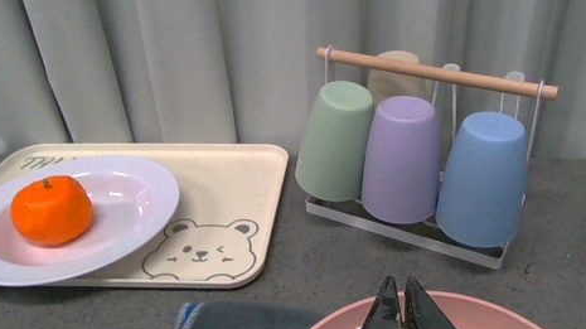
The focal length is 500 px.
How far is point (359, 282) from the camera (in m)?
0.498
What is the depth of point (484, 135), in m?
0.418
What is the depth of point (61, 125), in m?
0.700
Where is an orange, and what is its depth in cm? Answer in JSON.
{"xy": [49, 209], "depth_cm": 50.9}
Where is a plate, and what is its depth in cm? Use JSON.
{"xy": [134, 190], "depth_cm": 60.5}
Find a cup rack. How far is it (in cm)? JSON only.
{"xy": [425, 235], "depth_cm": 53.2}
